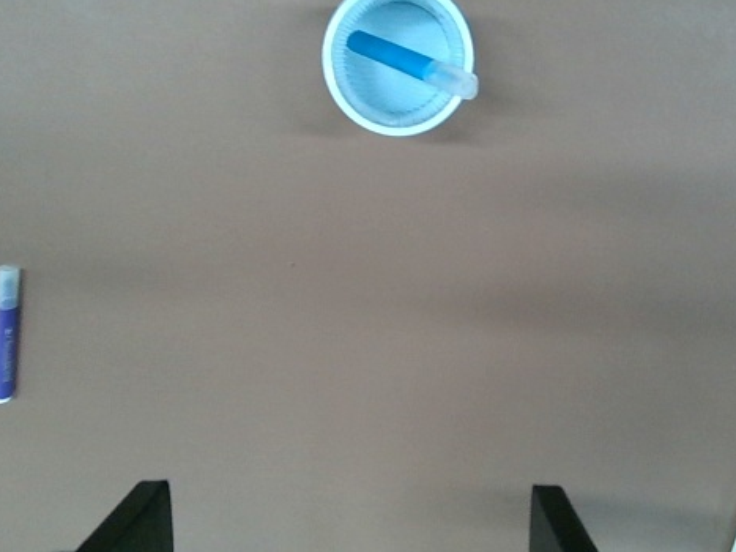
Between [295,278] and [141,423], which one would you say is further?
[141,423]

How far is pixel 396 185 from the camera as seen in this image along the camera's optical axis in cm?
48.6

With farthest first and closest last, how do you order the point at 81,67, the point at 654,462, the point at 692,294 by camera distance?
the point at 654,462
the point at 692,294
the point at 81,67

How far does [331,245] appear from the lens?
1.657 ft

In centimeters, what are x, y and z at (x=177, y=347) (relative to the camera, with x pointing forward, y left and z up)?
(54.5, 16.7, -6.3)

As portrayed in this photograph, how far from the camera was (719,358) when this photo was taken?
521mm

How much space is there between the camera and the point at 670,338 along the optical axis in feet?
1.694

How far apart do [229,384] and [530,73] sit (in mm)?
365

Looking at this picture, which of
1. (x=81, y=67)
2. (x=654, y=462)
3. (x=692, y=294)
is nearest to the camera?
(x=81, y=67)

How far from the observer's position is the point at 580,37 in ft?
1.445

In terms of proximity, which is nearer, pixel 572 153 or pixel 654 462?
pixel 572 153

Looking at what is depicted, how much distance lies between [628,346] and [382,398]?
0.222 m

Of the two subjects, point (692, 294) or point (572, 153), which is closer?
point (572, 153)

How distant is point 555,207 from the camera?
484mm

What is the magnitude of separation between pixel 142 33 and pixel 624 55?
358mm

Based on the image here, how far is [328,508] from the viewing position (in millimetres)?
597

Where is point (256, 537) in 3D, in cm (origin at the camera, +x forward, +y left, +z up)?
(61.2, 11.2, -26.1)

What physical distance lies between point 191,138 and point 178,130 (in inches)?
0.43

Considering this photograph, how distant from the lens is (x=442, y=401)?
54.9cm

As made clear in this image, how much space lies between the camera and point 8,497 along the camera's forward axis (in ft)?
2.003

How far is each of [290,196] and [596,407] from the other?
329 millimetres

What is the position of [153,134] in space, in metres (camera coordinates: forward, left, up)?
(0.483, 0.167, 0.110)

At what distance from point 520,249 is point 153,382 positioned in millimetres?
345
